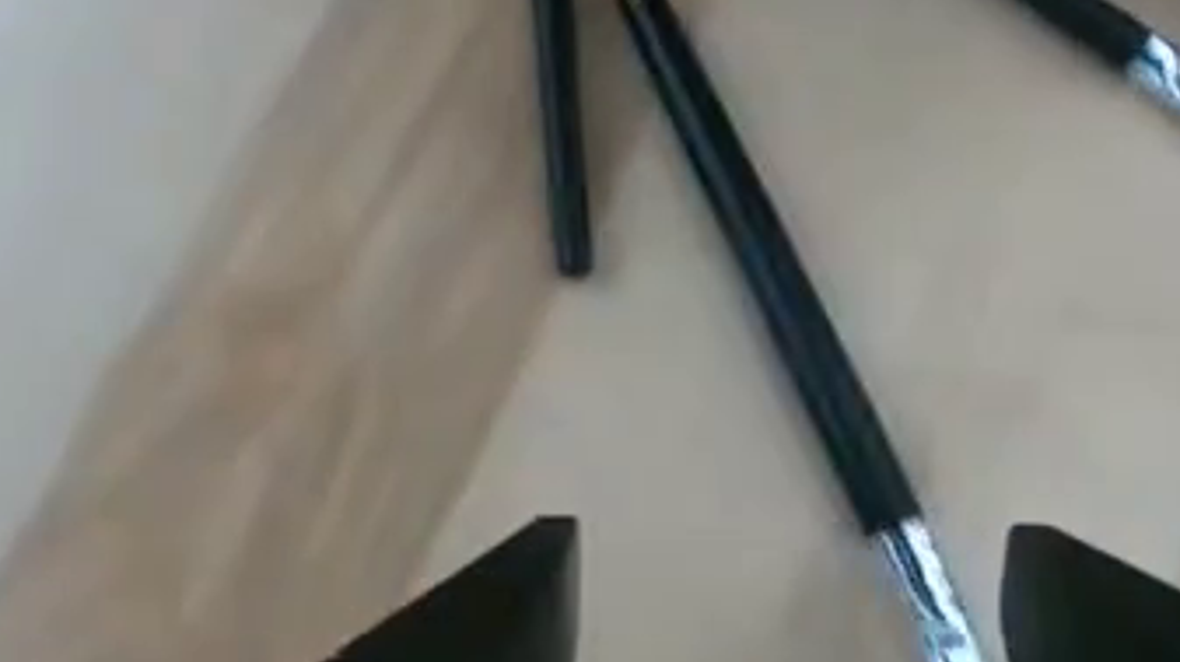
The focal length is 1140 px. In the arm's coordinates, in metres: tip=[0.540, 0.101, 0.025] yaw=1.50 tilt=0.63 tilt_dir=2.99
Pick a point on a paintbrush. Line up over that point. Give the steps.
Paintbrush: pixel (856, 446)
Where the gripper would land: (755, 592)
Offset right in the picture ≈ 0.013 m
Offset up in the picture ≈ 0.018 m
Picture right, in the arm's axes = (cos(yaw), sin(yaw)) = (cos(1.50), sin(1.50)) = (0.071, 0.997)
Picture up, in the arm's axes = (-sin(yaw), cos(yaw)) = (-0.997, 0.071)
Move = offset right × picture right + offset up × picture up = 0.013 × (0.071, 0.997) + 0.018 × (-0.997, 0.071) = (-0.017, 0.014) m
New position = tip + move = (0.540, 0.101) + (-0.017, 0.014) = (0.523, 0.115) m
Distance to move = √((-0.017)² + 0.014²) = 0.022 m
Lined up already (within 0.02 m)? 0.022 ≥ 0.02, so no
